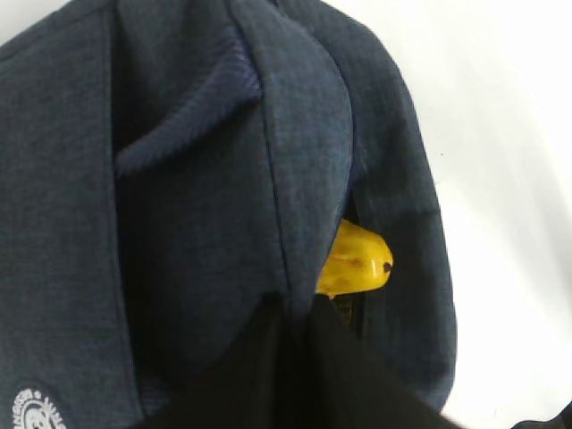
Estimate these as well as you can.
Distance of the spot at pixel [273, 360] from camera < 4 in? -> Yes
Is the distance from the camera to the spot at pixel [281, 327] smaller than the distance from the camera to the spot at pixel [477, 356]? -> Yes
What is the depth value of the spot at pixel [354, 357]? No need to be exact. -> Approximately 3 in
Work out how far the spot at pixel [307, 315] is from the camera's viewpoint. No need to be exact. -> Approximately 4 in
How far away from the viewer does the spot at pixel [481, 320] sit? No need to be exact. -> Approximately 16 in
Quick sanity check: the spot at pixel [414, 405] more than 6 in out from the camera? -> No
